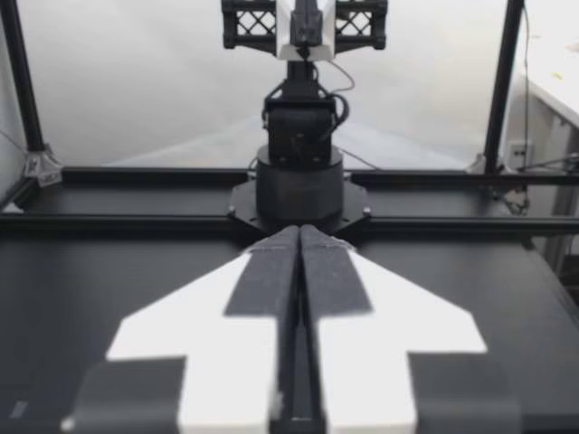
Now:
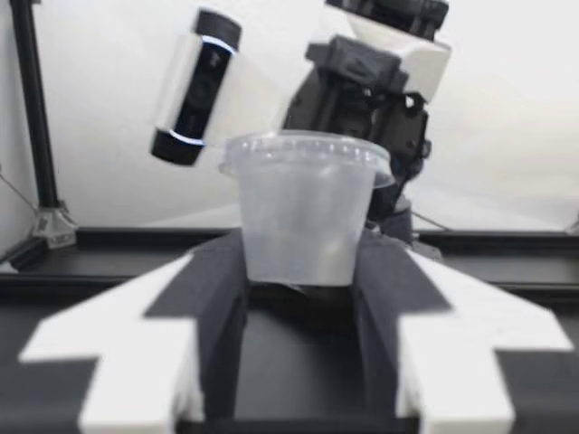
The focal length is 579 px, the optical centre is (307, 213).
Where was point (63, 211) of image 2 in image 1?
[49, 153]
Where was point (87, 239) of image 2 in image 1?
[72, 178]
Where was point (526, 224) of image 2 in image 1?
[439, 160]
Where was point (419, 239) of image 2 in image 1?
[350, 178]
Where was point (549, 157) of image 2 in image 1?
[460, 105]
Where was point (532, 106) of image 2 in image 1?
[448, 62]
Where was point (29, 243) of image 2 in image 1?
[24, 183]
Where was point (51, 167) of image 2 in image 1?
[35, 116]
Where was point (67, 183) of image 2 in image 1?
[45, 124]
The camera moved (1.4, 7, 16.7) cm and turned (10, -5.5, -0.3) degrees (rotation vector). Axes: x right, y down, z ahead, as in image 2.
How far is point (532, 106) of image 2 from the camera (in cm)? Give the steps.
Match in image 1: (448, 62)
Lens distortion: small
Without the rotation = (448, 62) rotated by (-10, 5.5, 0.3) degrees = (504, 164)
Shift in y = 164 − 106 = 58 px
Pixels from centre = 164 − 213 = -49 px
Depth = (focal length × move down − pixels from centre × move ahead) / shift = (579 × 7 − (-49) × 16.7) / 58 = (4053 − (-818.3)) / 58 = 4871.3 / 58 = 84.0 cm
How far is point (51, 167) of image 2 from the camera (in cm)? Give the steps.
Match in image 1: (35, 116)
Lens distortion: small
Without the rotation = (35, 116) rotated by (-10, 5.5, 0.3) degrees = (104, 219)
Shift in x = 104 − 51 = 53 px
Pixels from centre = 104 − 307 = -203 px
Depth = (focal length × move right − pixels from centre × move ahead) / shift = (579 × 1.4 − (-203) × 16.7) / 53 = (810.6 − (-3390.1)) / 53 = 4200.7 / 53 = 79.3 cm
